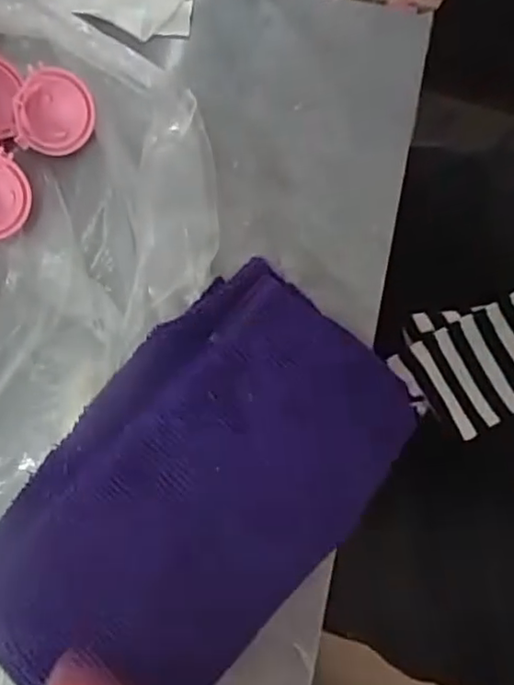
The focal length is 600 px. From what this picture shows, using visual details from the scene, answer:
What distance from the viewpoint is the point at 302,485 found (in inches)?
7.85

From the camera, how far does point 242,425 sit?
0.20m

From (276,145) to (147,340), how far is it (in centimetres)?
9.2

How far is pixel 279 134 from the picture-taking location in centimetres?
23.1

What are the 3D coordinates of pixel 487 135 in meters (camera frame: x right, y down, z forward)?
(0.344, -0.318, 0.979)

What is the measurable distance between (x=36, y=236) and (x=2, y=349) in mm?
45

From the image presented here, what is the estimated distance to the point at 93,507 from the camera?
181 millimetres

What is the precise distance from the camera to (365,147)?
23.6 centimetres

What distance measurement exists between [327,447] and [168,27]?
17.1 centimetres

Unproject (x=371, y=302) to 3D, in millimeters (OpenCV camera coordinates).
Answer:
(39, -14, 225)

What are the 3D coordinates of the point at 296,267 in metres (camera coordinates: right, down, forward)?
(0.013, -0.028, 0.224)

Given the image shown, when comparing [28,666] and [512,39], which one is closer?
[28,666]

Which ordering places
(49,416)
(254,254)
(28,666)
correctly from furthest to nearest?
(254,254) > (49,416) > (28,666)

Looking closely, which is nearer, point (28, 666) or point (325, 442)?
point (28, 666)

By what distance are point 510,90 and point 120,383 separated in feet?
2.92

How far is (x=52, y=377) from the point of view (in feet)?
0.66

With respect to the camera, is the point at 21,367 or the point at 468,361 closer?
the point at 21,367

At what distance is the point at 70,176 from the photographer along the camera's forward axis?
0.727 ft

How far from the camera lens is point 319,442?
0.21m

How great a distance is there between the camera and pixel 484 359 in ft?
1.16

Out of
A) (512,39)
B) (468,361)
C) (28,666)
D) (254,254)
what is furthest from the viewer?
(512,39)

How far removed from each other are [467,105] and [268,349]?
857 mm

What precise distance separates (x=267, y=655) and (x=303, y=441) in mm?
69
